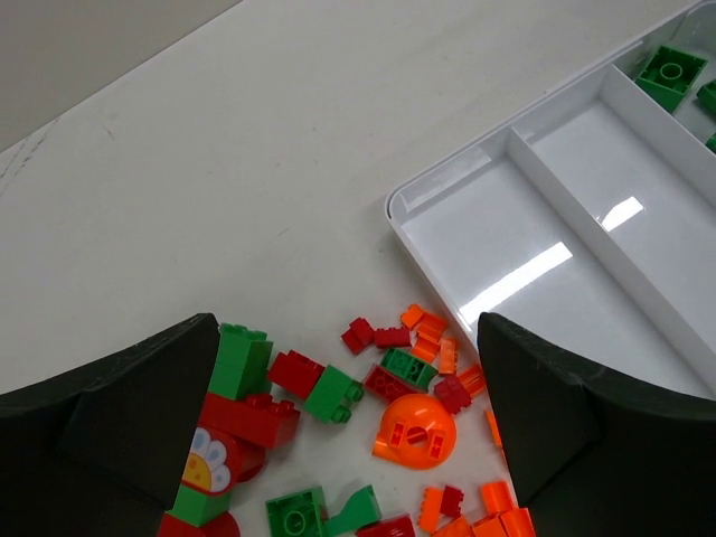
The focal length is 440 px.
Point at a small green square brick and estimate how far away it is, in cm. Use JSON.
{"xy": [416, 371], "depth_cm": 27.7}
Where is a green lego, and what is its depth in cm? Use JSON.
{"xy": [672, 69], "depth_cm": 29.5}
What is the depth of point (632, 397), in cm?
7.4
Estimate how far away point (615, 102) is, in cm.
30.8
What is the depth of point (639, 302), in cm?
26.9
